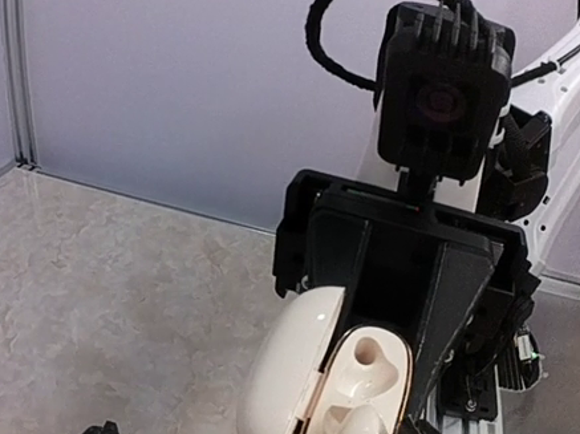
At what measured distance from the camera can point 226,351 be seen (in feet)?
1.580

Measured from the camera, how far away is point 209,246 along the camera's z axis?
2.047ft

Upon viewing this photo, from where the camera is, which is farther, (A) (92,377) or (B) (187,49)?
(B) (187,49)

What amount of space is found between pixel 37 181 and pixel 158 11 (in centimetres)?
34.1

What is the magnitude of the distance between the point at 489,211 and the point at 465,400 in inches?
10.35

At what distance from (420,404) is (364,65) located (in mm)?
532

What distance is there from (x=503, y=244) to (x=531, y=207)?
0.134 m

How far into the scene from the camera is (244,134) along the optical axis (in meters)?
0.682

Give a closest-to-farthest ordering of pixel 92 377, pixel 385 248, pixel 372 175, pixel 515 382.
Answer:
pixel 385 248 < pixel 372 175 < pixel 92 377 < pixel 515 382

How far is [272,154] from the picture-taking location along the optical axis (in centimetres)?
68.7

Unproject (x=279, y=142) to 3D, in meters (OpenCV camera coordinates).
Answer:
(-0.015, -0.108, 0.675)

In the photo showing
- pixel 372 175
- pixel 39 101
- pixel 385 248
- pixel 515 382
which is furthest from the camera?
pixel 39 101

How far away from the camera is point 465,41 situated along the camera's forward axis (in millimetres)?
113

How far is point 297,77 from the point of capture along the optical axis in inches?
24.35

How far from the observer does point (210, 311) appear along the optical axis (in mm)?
526

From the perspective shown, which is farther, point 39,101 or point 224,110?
point 39,101

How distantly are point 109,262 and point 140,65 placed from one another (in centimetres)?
30.1

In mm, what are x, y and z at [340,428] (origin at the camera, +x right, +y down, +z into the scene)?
(13, 50, 103)

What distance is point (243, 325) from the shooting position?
1.696ft

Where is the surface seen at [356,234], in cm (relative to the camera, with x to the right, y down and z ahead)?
(2.3, 0.6, 15.9)

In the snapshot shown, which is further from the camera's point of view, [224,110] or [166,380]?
[224,110]

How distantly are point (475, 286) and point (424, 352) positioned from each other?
31 millimetres

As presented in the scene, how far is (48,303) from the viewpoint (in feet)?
1.604
